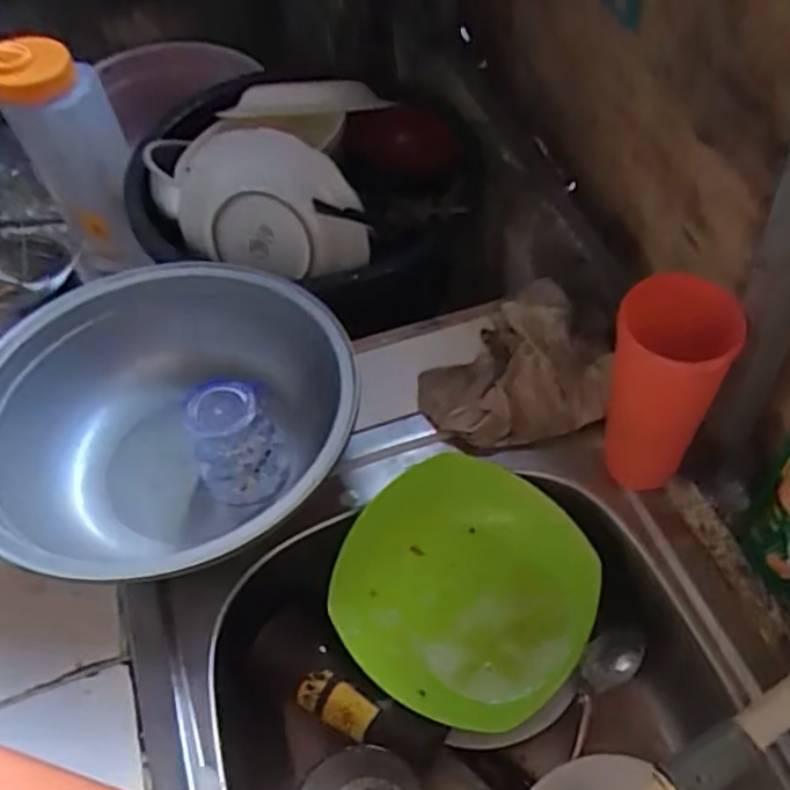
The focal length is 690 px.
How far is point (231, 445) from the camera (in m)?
0.545
